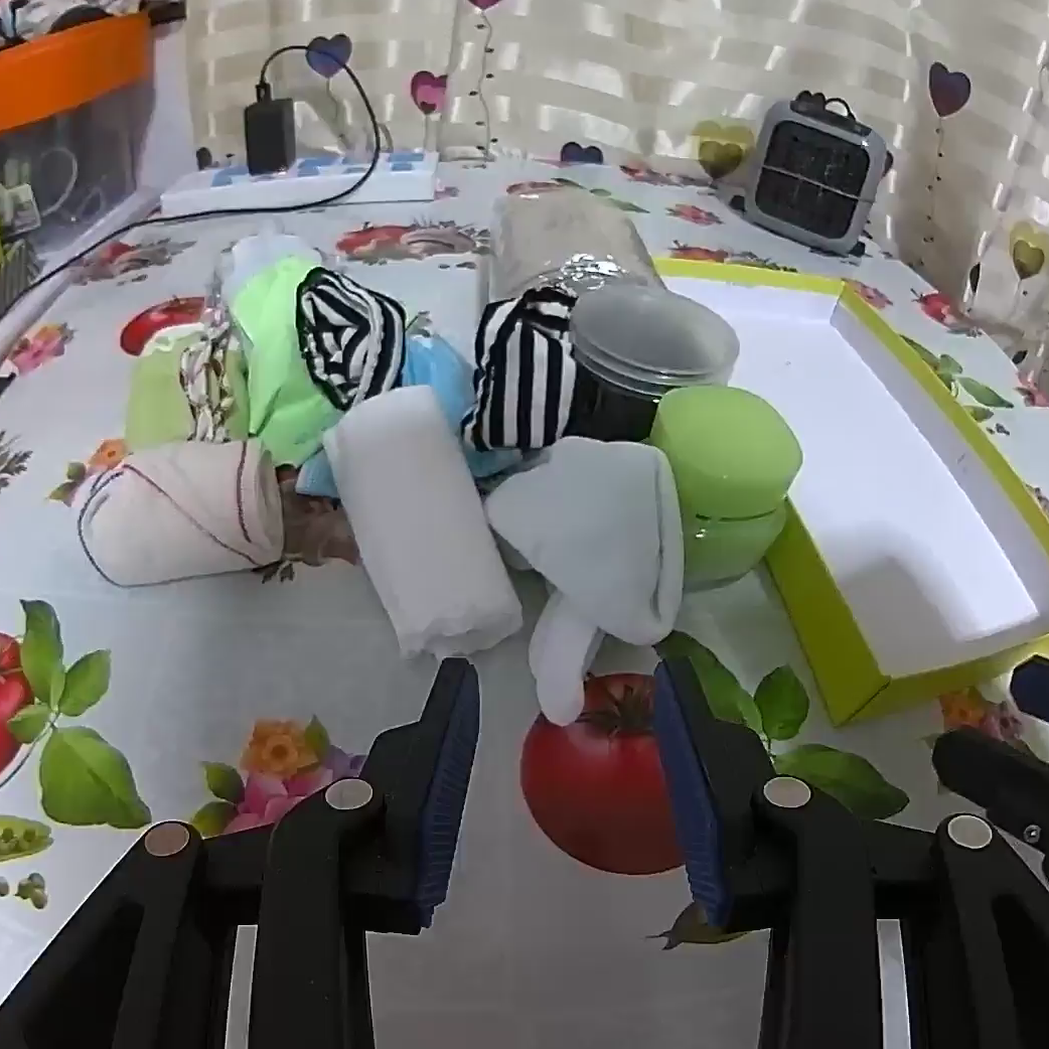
[request] Between the power strip and the image centre, which has the larger pixel x-coordinate, the object or the centre?
[reply] The centre.
[request] Which way do you tap the grey-lidded dark jar at (649, 355), left or right in this view, to open the gap between it and the power strip?
[reply] Right.
[request] If objects were handed over in order from the top of the image to the bottom, which of the pale grey sock at (614, 527) or the grey-lidded dark jar at (649, 355) would be handed over first?
[reply] The grey-lidded dark jar.
[request] Where would you grab the beige roll at (191, 516), its right or left side, to pull it out toward the nearest side edge of the image?
[reply] Left.
[request] After a horizontal flip of the image, would the pale grey sock at (614, 527) sit on the left side of the beige roll at (191, 516)?
[reply] Yes.
[request] Which direction, left or right in the image, do you nudge the white roll at (433, 516) to move it farther from the grey-lidded dark jar at (649, 355)?
[reply] Left.
